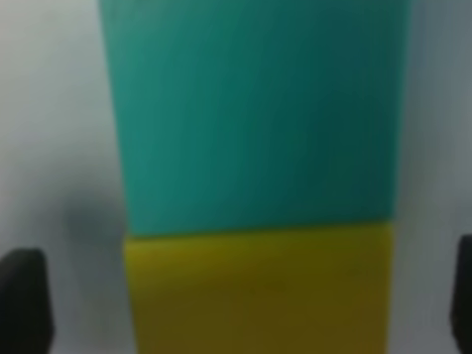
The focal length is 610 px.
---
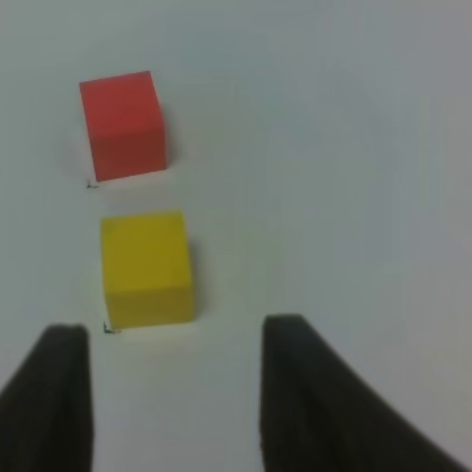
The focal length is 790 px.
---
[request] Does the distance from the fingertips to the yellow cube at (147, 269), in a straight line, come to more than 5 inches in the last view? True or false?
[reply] True.
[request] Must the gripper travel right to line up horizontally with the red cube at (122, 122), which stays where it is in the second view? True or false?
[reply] False.
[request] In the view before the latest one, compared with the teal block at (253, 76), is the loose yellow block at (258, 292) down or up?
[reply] Down.
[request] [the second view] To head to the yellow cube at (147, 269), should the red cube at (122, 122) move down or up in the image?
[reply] Down.
